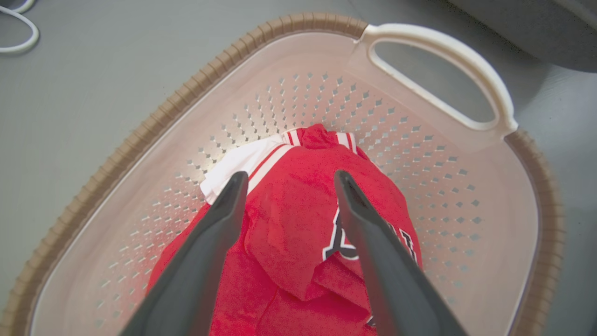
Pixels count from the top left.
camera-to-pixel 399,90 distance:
176 mm
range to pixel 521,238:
128 mm
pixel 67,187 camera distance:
270 mm
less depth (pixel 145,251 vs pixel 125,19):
Pixel 145,251
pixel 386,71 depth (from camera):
168 mm
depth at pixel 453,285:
151 mm
